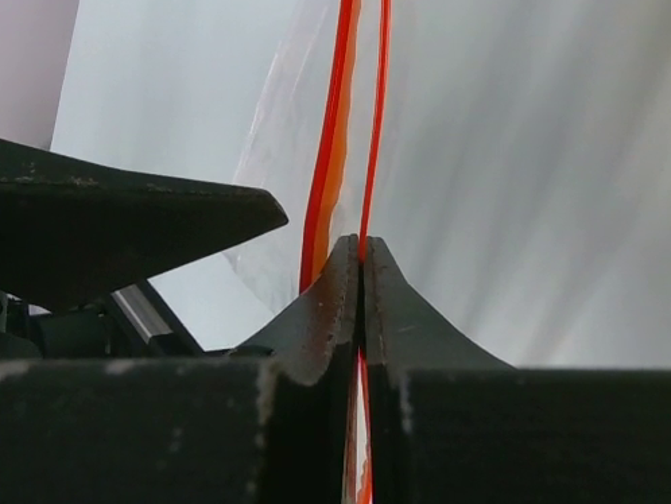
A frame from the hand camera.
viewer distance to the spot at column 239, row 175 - 38 cm
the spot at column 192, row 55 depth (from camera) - 42 cm
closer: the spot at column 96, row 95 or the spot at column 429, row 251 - the spot at column 429, row 251
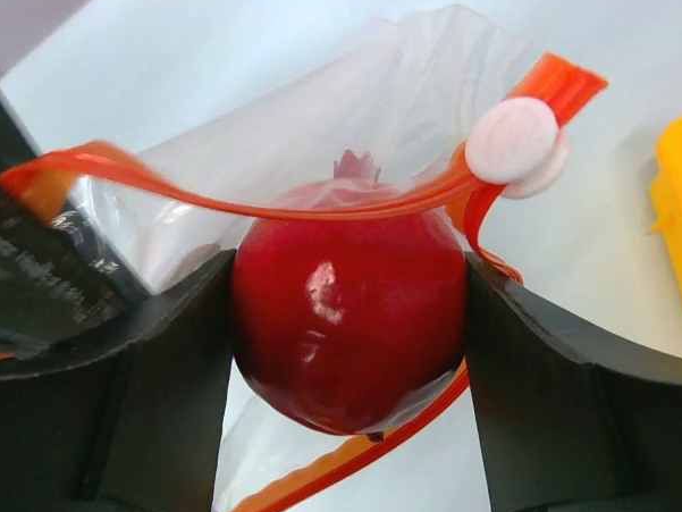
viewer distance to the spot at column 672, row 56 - 36 cm
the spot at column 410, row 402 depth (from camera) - 12 cm
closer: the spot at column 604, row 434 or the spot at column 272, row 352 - the spot at column 604, row 434
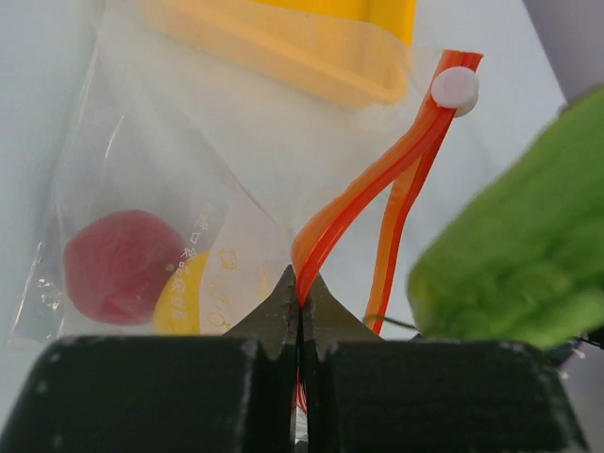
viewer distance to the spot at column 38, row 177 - 27 cm
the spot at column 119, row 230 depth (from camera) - 30 cm
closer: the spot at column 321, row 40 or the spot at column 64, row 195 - the spot at column 64, row 195
